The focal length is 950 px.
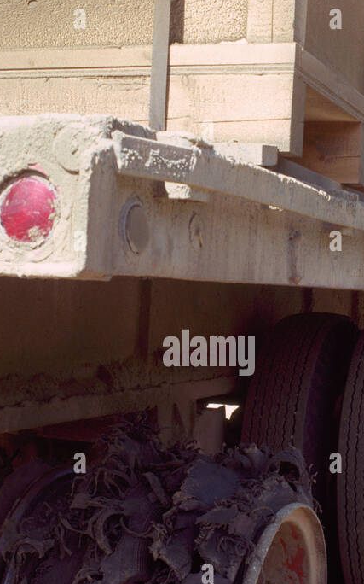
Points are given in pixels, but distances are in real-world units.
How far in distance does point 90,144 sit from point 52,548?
1353 mm

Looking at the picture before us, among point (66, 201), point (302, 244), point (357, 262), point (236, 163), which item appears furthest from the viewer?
point (357, 262)

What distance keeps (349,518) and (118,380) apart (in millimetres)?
1158

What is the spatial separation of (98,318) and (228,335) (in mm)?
1061

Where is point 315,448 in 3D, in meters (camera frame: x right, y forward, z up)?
(0.58, 4.01, -0.67)

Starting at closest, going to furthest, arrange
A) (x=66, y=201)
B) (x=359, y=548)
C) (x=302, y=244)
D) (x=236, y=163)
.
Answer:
(x=66, y=201), (x=236, y=163), (x=302, y=244), (x=359, y=548)

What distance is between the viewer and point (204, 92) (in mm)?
2656

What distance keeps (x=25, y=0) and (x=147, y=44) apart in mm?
418

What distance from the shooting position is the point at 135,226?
1740 millimetres

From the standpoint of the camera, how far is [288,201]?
233 centimetres

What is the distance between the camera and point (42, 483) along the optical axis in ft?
9.23

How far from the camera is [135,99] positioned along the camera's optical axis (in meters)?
2.76

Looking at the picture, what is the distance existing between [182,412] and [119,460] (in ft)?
3.93

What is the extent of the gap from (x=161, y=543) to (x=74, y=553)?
0.29 metres

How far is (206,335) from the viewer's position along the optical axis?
399cm

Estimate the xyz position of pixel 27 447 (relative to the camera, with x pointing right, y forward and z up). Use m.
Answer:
(-0.52, 3.16, -0.52)

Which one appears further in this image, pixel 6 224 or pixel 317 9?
pixel 317 9

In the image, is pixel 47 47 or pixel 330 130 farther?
pixel 330 130

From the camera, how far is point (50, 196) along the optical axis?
167cm

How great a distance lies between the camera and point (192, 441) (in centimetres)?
306

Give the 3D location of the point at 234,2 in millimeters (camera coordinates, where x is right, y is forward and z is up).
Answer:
(146, 2689, 786)

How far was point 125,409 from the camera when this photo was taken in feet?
11.3

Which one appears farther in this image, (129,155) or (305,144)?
(305,144)
